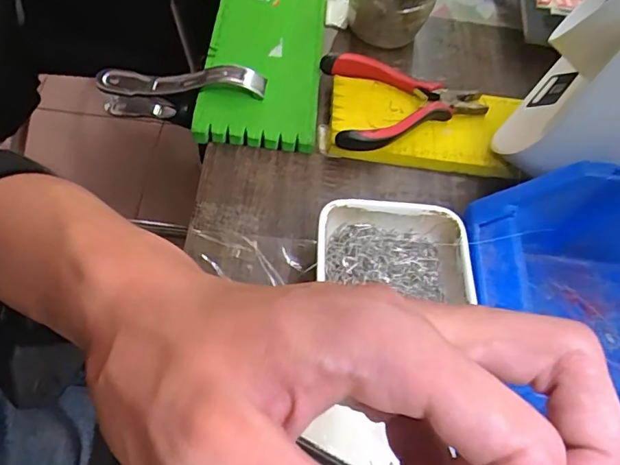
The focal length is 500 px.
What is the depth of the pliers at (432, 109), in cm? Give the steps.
Opposite edges: (335, 136), (488, 106)
Actual span across the view ≈ 10.6 cm
Span in the image = √((488 - 335)² + (136 - 106)²) = 156 px
Depth = focal length × actual span / span in the image = 500 × 10.6 / 156 = 34.0 cm
